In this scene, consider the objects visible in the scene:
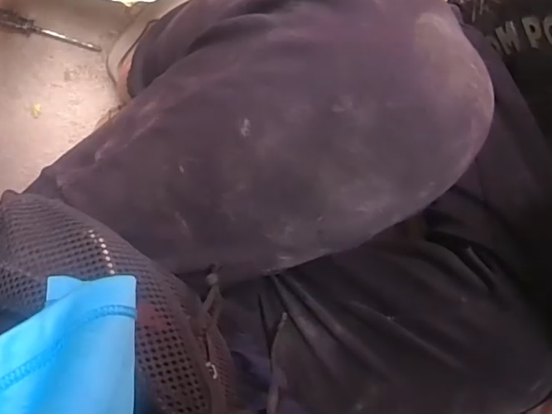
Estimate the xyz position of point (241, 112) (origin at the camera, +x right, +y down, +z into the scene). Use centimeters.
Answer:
(-1.7, -4.7, 25.2)

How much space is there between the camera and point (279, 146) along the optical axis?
0.247 m

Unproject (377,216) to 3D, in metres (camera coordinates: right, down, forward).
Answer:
(0.056, 0.006, 0.273)

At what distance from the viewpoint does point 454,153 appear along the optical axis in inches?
9.98

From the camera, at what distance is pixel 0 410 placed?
146 mm

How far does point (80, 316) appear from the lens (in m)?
0.171

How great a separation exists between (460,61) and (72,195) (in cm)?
25.7

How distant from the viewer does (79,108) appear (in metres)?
0.673

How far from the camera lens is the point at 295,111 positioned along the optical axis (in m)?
0.242

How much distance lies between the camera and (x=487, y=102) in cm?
25.4

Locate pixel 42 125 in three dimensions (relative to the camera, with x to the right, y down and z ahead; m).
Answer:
(-0.343, -0.119, 0.684)

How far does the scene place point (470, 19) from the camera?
495 mm

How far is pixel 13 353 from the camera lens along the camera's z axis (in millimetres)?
160
